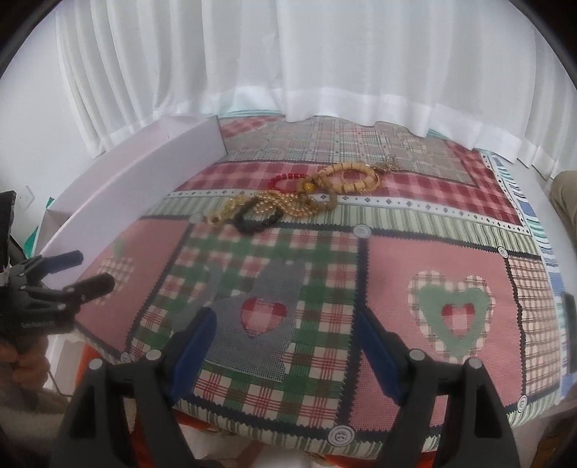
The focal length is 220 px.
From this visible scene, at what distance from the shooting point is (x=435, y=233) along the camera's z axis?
253mm

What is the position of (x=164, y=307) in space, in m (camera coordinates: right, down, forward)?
(-0.143, 0.071, 0.231)

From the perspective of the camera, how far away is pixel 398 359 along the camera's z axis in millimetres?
72

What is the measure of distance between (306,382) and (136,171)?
402 mm

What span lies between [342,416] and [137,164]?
45.1 cm

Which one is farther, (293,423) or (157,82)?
(157,82)

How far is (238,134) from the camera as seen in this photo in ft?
1.70

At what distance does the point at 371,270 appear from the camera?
0.23m

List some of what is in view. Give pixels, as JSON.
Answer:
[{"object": "white wall", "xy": [32, 119]}, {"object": "socket", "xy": [24, 196]}]

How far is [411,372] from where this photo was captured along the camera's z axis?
65 mm

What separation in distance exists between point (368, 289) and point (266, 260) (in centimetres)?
12.1

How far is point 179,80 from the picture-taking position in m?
0.53

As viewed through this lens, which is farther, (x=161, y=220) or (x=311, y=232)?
(x=161, y=220)

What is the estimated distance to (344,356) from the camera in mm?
183

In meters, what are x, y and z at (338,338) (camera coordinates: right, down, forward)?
(0.051, 0.086, 0.195)

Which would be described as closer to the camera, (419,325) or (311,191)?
(419,325)

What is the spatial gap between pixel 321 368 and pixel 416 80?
61.5 centimetres

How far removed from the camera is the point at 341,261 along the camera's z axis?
0.811ft
